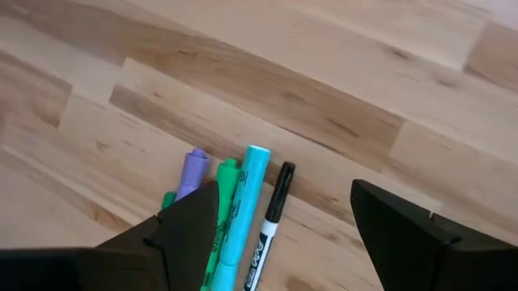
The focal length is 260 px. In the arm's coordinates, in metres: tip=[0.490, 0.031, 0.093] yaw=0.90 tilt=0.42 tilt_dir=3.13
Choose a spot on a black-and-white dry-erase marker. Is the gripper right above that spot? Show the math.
Black-and-white dry-erase marker: at (273, 212)
Where the gripper would land: (309, 166)
Gap right in the image ≈ -0.025 m
Gap up in the image ≈ -0.036 m
Image right, in the arm's axes = (cos(yaw), sin(yaw)) = (cos(0.90), sin(0.90)) = (0.622, 0.783)
Image up, in the arm's axes = (-sin(yaw), cos(yaw)) = (-0.783, 0.622)
Move = gap right × image right + gap up × image up = -0.025 × (0.622, 0.783) + (-0.036) × (-0.783, 0.622) = (0.013, -0.042) m
Target = tip + move = (0.490, 0.031) + (0.013, -0.042) = (0.503, -0.011) m
Length of the move = √(0.013² + (-0.042)²) = 0.044 m
Lined up (within 0.02 m)? 0.044 ≥ 0.02, so no
